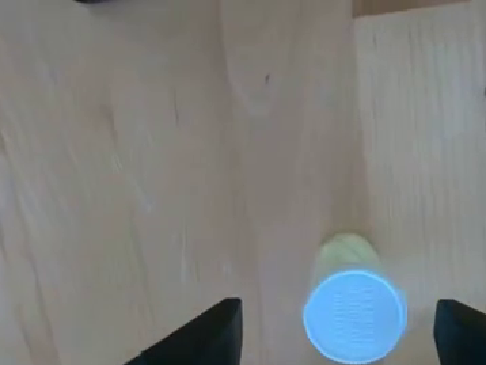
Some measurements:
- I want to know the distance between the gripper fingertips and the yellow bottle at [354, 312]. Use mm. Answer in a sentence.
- Measured at the fingertips, my distance to the yellow bottle at [354, 312] is 10 mm.
